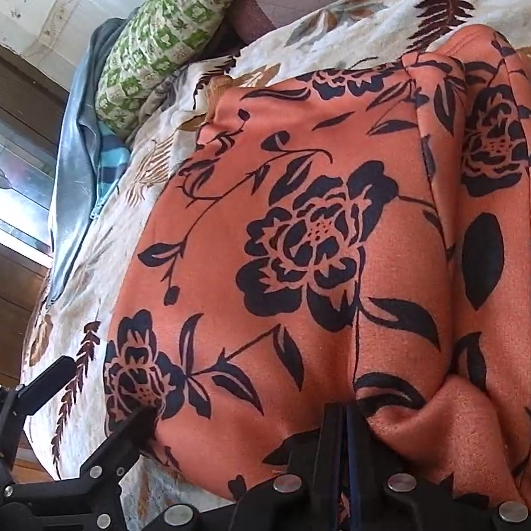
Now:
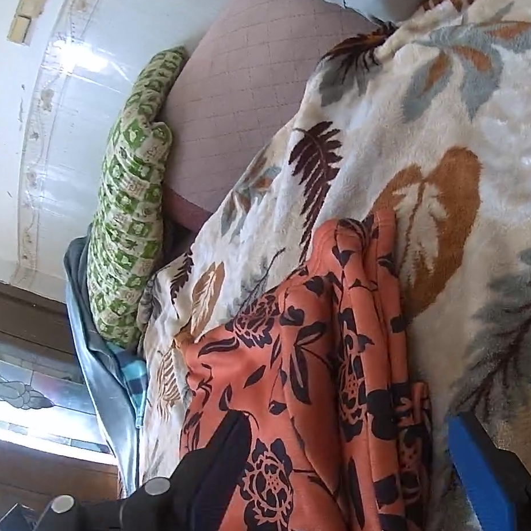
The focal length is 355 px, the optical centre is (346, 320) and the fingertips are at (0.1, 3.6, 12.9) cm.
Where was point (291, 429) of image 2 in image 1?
[409, 150]
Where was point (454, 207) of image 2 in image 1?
out of view
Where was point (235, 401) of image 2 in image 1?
[293, 142]
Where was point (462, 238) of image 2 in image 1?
out of view
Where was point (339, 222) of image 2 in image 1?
[494, 30]
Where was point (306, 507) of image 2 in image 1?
[411, 258]
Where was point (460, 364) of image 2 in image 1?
out of view
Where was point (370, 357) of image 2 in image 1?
out of view
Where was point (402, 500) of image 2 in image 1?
out of view
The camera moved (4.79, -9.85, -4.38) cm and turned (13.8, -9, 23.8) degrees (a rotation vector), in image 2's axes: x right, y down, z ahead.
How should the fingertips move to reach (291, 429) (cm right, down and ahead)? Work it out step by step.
Match in image 1: (409, 150)
Lens distortion: too large to triangulate
Estimated depth ≈ 17.3 cm
Right of the camera ≈ -2.8 cm
Down from the camera ≈ 5.6 cm
Offset = (right, down, depth) - fingertips = (-2.8, 5.6, 17.3) - (0.1, 3.6, 12.9) = (-2.9, 2.0, 4.4) cm
Between the fingers? no
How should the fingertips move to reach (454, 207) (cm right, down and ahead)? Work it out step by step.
Match in image 1: out of view, so can't triangulate
Estimated depth ≈ 20.9 cm
Right of the camera ≈ 6.9 cm
Down from the camera ≈ -7.2 cm
Offset = (right, down, depth) - fingertips = (6.9, -7.2, 20.9) - (0.1, 3.6, 12.9) = (6.8, -10.8, 8.0) cm
Between the fingers? no
